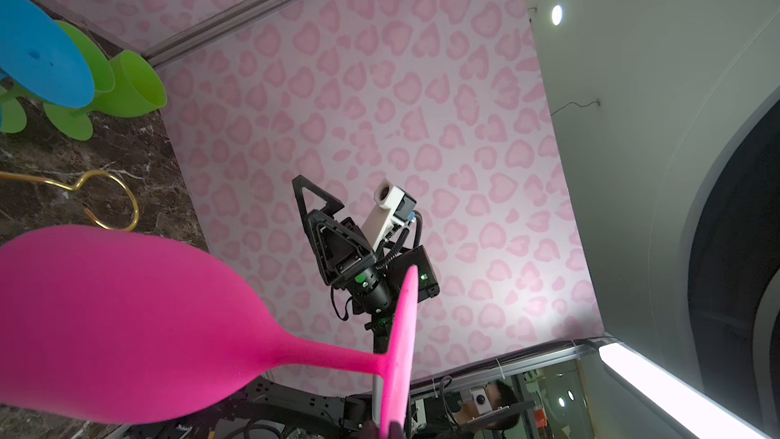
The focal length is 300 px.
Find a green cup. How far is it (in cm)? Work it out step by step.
Location: (129, 70)
Opposite edges: (61, 130), (154, 71)
Span in pixels = √((154 − 61)² + (130 − 71)²) = 110 px
Real span ≈ 18.7 cm
Distance from the camera = focal length × real span / span in pixels = 300 × 18.7 / 110 = 51.0 cm
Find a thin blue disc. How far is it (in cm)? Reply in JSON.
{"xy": [23, 40], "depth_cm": 21.9}
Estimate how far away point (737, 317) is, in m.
1.853
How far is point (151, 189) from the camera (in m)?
0.677
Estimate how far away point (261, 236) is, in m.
0.876
